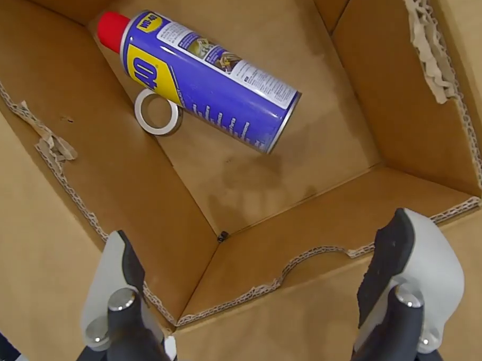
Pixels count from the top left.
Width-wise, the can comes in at 6 centimetres.
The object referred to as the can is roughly 19 centimetres long.
